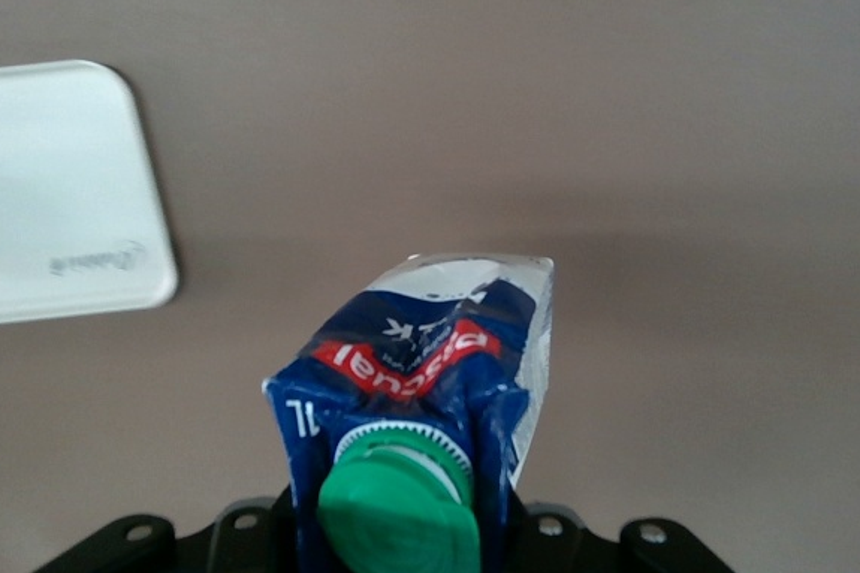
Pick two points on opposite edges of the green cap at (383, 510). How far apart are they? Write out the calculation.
Actual size ≈ 2.9 cm
Edges: (319, 518), (471, 501)
Apparent size = √((471 − 319)² + (518 − 501)²) = 153 px
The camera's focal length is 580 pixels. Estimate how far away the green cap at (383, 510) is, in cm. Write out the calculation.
Distance = focal length × actual size / apparent size = 580 × 2.9 / 153 = 11.0 cm
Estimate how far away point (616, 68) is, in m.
0.499
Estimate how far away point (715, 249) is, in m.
0.554
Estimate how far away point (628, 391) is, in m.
0.600
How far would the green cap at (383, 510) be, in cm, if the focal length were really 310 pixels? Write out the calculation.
Distance = focal length × actual size / apparent size = 310 × 2.9 / 153 = 5.9 cm
